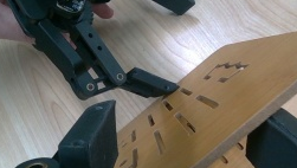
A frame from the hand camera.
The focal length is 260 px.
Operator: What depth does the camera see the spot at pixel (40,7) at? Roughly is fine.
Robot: Estimated at 16 cm.
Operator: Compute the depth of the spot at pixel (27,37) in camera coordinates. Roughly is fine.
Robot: Around 19 cm.
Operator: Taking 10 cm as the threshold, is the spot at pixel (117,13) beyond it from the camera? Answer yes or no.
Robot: Yes
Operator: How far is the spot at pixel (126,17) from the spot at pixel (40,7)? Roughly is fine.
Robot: Roughly 11 cm.
